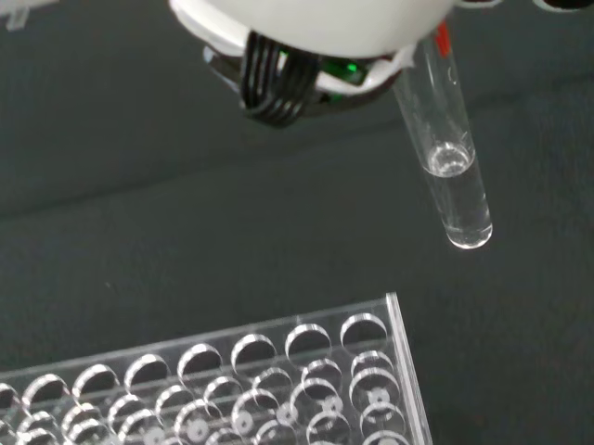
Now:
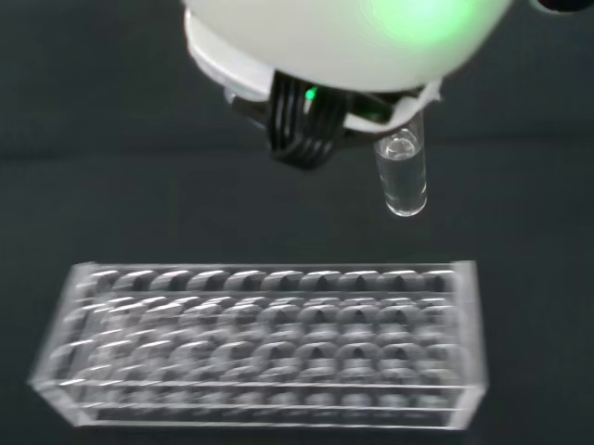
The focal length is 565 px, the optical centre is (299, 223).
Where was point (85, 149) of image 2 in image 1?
out of view
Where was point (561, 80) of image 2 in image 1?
[500, 35]
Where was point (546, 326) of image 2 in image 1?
[530, 357]
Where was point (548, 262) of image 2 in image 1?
[519, 266]
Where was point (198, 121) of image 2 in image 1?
[72, 168]
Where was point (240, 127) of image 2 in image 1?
[123, 165]
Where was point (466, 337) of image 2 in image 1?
[408, 409]
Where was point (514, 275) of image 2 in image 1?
[477, 292]
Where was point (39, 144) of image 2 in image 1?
out of view
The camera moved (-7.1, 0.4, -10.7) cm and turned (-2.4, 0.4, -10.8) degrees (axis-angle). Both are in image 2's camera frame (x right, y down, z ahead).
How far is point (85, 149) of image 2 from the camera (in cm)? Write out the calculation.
In image 1: out of view, so can't triangulate
Depth by eye ~ 54.7 cm
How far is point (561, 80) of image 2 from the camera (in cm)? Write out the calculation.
In image 1: (500, 35)
Lens distortion: small
With the camera's turn undone = (500, 35) rotated by (2.4, -0.4, 10.8) degrees = (532, 50)
Shift in y = 50 - 80 = -30 px
Pixels from centre = 50 - 223 = -173 px
Depth = (focal length * move down - pixels from centre * move ahead) / shift = (565 * 0.4 - (-173) * (-10.7)) / (-30) = (226 - 1851.1) / (-30) = -1625.1 / (-30) = 54.2 cm
